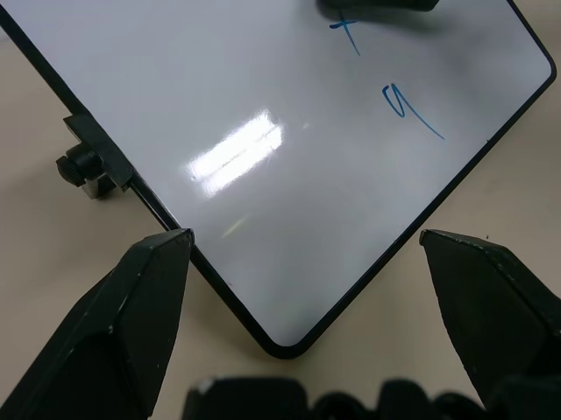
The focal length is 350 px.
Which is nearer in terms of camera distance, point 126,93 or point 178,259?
point 178,259

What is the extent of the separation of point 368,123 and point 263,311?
11.0cm

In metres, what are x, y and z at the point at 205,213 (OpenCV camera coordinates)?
(-0.031, 0.001, 0.143)

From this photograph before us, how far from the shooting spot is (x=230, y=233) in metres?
0.145

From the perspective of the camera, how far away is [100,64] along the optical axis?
13.8 centimetres

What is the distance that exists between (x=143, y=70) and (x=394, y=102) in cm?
13.0

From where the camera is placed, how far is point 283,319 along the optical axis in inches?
5.75

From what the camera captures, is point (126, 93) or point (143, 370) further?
point (126, 93)

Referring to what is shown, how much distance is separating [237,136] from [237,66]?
0.035 meters

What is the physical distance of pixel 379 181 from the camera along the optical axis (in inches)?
6.98

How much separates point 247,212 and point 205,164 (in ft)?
0.088

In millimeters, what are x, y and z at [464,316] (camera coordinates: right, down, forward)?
(44, 25, 81)

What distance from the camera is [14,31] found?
0.130 m

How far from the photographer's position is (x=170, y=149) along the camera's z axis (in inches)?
5.63

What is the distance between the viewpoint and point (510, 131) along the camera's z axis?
0.247 metres

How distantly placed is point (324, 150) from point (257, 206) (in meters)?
0.045

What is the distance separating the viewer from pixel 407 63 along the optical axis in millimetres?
199

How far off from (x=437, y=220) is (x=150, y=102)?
174mm

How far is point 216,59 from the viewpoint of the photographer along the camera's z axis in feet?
0.514

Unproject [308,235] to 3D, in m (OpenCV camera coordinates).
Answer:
(0.013, 0.011, 0.157)

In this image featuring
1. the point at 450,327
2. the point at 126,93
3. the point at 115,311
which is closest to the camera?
the point at 115,311

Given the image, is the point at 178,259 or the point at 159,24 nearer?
the point at 178,259

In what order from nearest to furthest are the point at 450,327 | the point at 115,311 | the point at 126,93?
the point at 115,311 → the point at 450,327 → the point at 126,93
